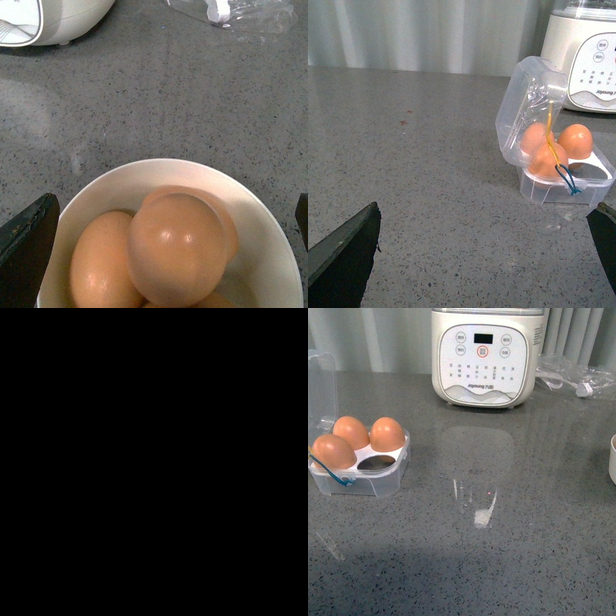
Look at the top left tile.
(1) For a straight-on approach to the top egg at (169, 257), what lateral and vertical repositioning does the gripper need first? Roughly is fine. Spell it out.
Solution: zero centimetres to the left and two centimetres down
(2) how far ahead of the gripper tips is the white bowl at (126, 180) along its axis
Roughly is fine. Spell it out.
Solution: five centimetres
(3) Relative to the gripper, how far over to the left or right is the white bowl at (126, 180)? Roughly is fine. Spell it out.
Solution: two centimetres to the left
